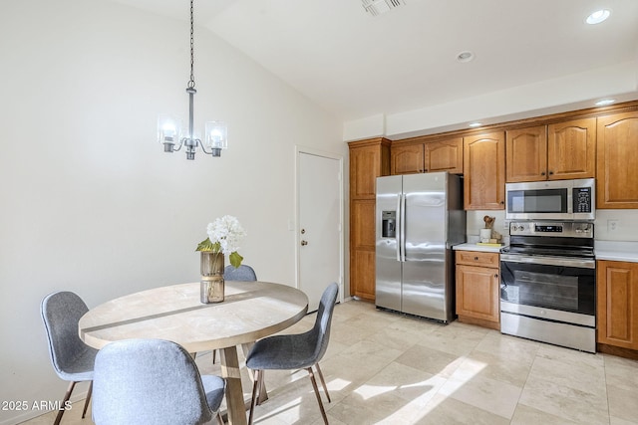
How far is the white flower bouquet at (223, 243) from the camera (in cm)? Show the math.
Endpoints: (197, 243), (242, 263)
True size ≈ 28.3 cm
Size in pixels = √((242 − 197)² + (263 − 243)²) = 49 px
Focal length ≈ 320 px
Depth = focal length × true size / size in pixels = 320 × 28.3 / 49 = 184.8 cm
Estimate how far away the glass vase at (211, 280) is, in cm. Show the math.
Endpoints: (212, 251), (212, 303)
True size ≈ 29.9 cm
Size in pixels = 303 − 251 = 52 px
Depth = focal length × true size / size in pixels = 320 × 29.9 / 52 = 184.0 cm
